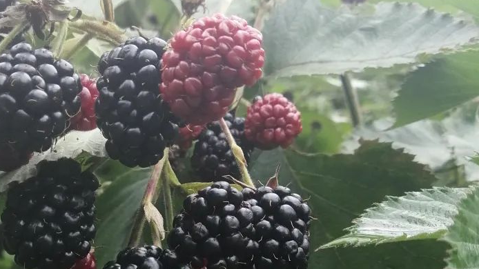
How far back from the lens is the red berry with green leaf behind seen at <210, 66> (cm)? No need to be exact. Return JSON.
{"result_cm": 15}
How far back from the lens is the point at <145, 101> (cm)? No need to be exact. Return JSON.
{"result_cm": 15}
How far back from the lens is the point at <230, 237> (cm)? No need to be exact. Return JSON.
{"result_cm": 15}
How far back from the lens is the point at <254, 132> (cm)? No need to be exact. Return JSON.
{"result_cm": 19}
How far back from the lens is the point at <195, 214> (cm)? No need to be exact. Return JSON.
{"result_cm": 15}
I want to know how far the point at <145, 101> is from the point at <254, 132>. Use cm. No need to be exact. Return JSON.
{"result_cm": 4}
